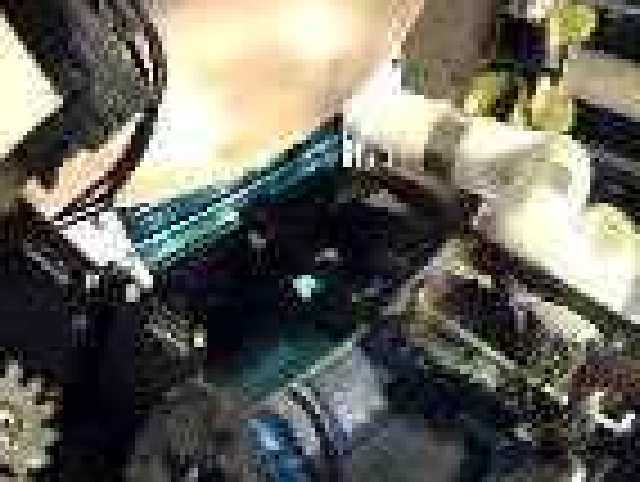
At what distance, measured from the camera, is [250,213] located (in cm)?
46.8

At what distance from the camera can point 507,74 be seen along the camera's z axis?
236.0 centimetres

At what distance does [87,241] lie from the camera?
0.995ft

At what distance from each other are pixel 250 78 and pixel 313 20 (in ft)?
0.283

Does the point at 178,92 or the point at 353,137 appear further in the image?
the point at 353,137

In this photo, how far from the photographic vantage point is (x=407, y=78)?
71.25 inches

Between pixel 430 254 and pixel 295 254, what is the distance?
16.8 cm

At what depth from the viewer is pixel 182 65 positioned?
0.695 feet

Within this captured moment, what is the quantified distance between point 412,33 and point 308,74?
5.483ft

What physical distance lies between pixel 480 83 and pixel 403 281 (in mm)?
2661

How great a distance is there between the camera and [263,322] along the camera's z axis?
0.434 metres

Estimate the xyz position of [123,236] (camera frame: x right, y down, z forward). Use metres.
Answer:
(-0.202, 0.010, 0.341)

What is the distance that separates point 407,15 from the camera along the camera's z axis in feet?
1.222

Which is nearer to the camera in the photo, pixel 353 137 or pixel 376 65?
pixel 376 65

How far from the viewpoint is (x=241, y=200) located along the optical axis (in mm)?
442

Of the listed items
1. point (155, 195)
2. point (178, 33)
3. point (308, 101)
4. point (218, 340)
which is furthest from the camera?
point (218, 340)

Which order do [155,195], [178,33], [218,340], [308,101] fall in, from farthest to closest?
1. [218,340]
2. [308,101]
3. [155,195]
4. [178,33]

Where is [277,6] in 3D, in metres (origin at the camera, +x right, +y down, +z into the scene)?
(-0.027, -0.188, 0.236)

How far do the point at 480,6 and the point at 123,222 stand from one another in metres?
2.737

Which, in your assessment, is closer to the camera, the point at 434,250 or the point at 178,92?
the point at 178,92

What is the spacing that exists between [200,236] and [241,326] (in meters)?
0.122

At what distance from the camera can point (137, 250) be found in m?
0.380

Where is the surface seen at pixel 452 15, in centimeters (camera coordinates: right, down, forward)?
(93.8, -127.6, 185.1)
